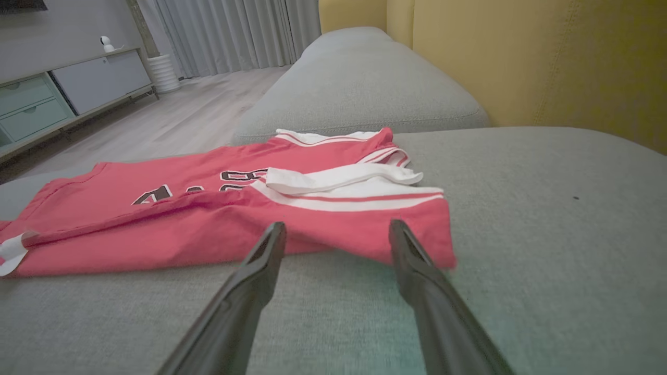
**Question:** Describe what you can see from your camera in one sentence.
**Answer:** A red and white sports jersey lies on a grey sofa seat in front of my two dark gripper fingers, with a yellow backrest, a low cabinet and grey curtains behind.

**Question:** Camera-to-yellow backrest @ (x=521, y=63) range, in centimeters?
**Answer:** About 44.9 cm.

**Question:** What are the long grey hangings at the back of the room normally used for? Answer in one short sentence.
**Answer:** Curtains are normally used to cover a window and block light or give privacy.

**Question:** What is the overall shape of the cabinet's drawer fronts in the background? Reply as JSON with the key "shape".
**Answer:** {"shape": "rectangular"}

